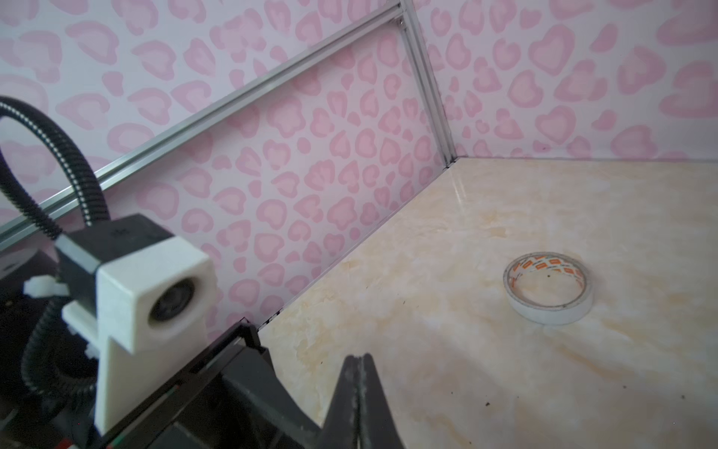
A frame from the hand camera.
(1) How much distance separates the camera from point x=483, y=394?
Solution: 0.276 m
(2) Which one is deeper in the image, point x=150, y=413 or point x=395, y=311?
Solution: point x=395, y=311
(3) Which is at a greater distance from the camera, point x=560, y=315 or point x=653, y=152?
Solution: point x=653, y=152
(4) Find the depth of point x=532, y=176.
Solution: 0.510 m
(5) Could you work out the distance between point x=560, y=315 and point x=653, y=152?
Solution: 0.365 m
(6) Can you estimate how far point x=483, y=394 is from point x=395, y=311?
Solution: 0.168 m
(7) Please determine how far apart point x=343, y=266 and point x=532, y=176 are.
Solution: 0.439 m
